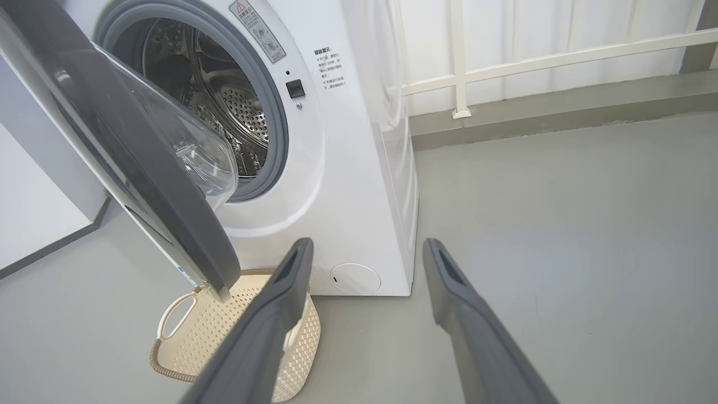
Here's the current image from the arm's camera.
<question>What's the distance to the white railing @ column 460, row 56 from the camera position? Answer in a sentence.</question>
<answer>I'd say 0.978 m.</answer>
<question>distance camera the door @ column 141, row 169
Tell me briefly.</question>
<answer>Approximately 0.190 m.</answer>
<question>How far is the washing machine @ column 348, row 185 from me, looking through this camera? Tell me briefly.</question>
<answer>Around 0.433 m.</answer>
<question>For this image, determine the depth of pixel column 537, row 133. Answer in a sentence.</question>
<answer>The depth is 1.025 m.</answer>
<question>Which would the camera see as farther away: pixel column 100, row 388 or pixel column 178, row 284? Answer in a sentence.</question>
<answer>My answer is pixel column 178, row 284.</answer>
<question>Which is closer: pixel column 168, row 70, pixel column 526, row 203? Answer in a sentence.</question>
<answer>Pixel column 168, row 70 is nearer the lens.</answer>
